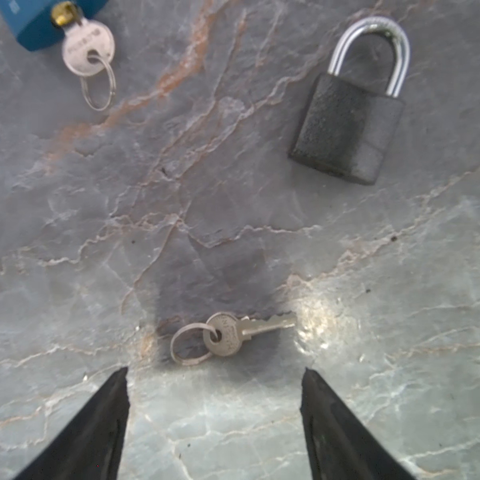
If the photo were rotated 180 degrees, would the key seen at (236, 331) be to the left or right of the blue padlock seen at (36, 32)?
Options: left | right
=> left
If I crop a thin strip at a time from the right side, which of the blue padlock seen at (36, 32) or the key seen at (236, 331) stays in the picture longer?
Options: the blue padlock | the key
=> the blue padlock
